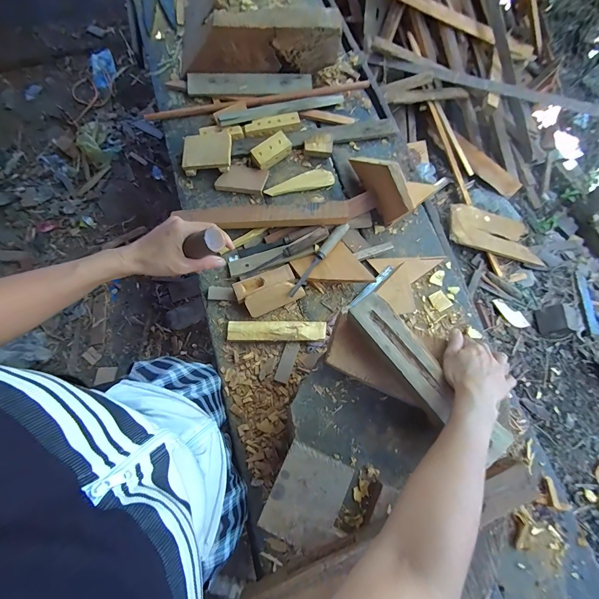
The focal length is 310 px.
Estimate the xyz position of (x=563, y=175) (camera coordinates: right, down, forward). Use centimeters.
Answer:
(127.3, -59.7, 147.5)

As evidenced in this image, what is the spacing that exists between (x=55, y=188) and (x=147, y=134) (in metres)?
0.532

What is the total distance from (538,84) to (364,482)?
6.702 feet

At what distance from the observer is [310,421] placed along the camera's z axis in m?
0.523

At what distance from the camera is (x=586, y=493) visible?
117.6 centimetres

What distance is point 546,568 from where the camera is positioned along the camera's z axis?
0.629 metres

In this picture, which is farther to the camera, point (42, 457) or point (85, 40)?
point (85, 40)

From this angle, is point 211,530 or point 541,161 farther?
point 541,161

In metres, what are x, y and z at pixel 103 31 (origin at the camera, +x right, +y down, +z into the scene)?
(-1.057, -1.440, 1.644)

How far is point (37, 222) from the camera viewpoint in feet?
4.801

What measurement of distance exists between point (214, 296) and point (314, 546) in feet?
1.775

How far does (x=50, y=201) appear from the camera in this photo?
4.909ft

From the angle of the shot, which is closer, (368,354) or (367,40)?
(368,354)

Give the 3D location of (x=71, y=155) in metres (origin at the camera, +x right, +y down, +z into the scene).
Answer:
(-1.157, -0.732, 1.552)

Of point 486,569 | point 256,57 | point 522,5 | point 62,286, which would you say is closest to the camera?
point 62,286

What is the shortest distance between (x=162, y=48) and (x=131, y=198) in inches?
29.79

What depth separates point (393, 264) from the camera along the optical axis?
0.799m

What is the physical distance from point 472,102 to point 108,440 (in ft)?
6.387

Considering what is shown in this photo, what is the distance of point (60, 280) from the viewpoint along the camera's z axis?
35.0 centimetres

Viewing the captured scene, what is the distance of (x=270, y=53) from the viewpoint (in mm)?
879

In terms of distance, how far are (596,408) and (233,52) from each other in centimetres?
183.5

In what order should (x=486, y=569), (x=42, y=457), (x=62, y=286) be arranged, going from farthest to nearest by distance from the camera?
(x=486, y=569) > (x=62, y=286) > (x=42, y=457)

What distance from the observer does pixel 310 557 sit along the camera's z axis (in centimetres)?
43.5
